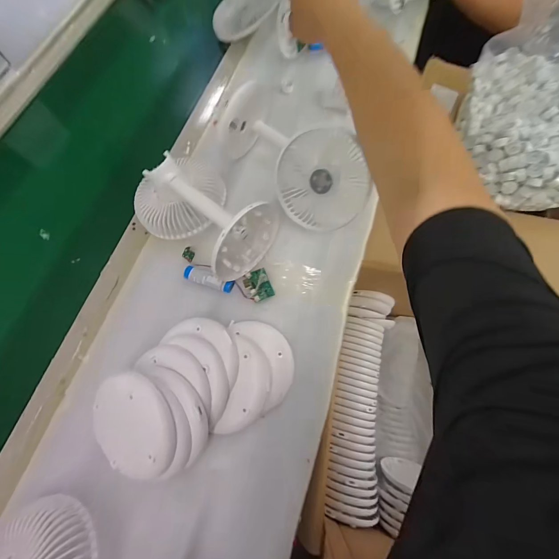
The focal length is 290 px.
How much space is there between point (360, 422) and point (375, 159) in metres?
0.438

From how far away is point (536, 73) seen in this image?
532mm

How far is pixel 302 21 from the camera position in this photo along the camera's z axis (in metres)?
0.362

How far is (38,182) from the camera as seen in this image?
0.531 metres

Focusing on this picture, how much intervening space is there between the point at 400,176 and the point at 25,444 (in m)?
0.506

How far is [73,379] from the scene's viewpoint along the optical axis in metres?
0.357

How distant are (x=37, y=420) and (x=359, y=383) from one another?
0.474 meters

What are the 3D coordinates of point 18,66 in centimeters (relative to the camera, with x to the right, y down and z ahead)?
(-48.1, -39.2, 53.0)

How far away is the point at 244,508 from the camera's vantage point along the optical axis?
0.329 meters

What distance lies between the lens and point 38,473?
0.324m

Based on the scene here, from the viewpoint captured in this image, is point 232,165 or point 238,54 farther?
point 238,54

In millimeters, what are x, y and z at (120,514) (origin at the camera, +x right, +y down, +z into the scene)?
(-172, 255, 312)

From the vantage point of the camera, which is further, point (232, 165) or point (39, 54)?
point (39, 54)

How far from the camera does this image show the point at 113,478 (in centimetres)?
32.3

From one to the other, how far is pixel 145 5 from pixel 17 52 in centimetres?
29.1

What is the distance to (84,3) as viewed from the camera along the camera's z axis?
59.5 centimetres

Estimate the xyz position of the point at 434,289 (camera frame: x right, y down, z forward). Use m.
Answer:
(0.109, 0.007, 0.201)

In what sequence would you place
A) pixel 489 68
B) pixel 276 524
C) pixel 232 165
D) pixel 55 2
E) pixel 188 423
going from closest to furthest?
pixel 188 423, pixel 276 524, pixel 232 165, pixel 489 68, pixel 55 2

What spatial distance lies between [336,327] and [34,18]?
824 millimetres

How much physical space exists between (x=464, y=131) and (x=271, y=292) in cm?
48.2

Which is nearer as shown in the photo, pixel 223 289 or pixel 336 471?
pixel 223 289

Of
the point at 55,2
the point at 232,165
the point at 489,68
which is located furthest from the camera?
the point at 55,2

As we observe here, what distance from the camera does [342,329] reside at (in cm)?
37.8
